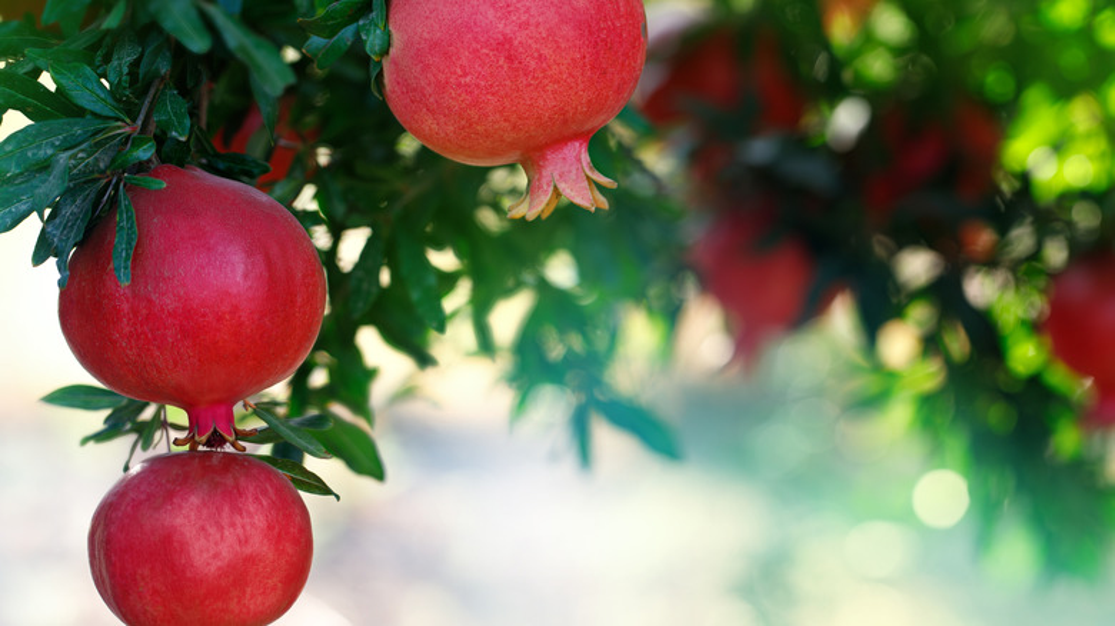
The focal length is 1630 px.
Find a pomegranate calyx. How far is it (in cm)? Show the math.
Pixel: (561, 180)
Edges: (508, 209), (595, 167)
Size in pixels = sqrt((595 - 508)^2 + (209 - 167)^2) = 97 px
True size: about 3.2 cm
Distance = focal length * true size / size in pixels = 1630 * 3.2 / 97 = 53.8 cm
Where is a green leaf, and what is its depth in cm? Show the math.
Pixel: (70, 223)
Edges: (59, 286), (85, 183)
Size in pixels = sqrt((85 - 59)^2 + (286 - 183)^2) = 106 px
True size: about 3.4 cm
Distance = focal length * true size / size in pixels = 1630 * 3.4 / 106 = 52.3 cm
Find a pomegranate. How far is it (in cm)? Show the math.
Pixel: (196, 300)
Edges: (93, 375), (299, 226)
Size in pixels = sqrt((299 - 93)^2 + (375 - 226)^2) = 254 px
True size: about 7.9 cm
Distance = focal length * true size / size in pixels = 1630 * 7.9 / 254 = 50.7 cm
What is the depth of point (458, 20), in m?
0.50
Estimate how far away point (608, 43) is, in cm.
51.1
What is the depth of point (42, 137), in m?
0.52
